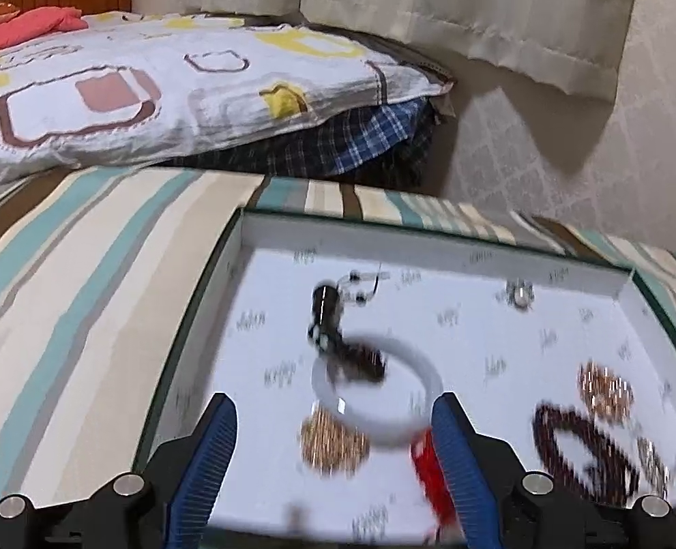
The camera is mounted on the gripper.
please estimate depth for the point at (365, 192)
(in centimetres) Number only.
43.2
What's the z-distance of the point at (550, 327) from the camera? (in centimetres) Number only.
27.6
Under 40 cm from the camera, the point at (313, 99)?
No
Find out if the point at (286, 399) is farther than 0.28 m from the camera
No
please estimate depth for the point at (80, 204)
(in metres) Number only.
0.331
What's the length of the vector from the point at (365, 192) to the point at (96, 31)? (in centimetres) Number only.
147.9
